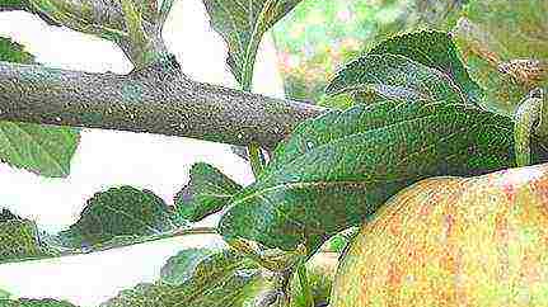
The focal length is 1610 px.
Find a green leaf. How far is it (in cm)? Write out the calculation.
Pixel: (363, 168)
Opposite edges: (220, 221), (502, 117)
Apparent size = √((502 - 220)² + (221 - 117)²) = 301 px
Actual size ≈ 5.9 cm
Distance = focal length × actual size / apparent size = 1610 × 5.9 / 301 = 31.6 cm
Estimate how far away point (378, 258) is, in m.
0.315
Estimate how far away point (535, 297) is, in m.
0.299
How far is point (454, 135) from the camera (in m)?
0.320
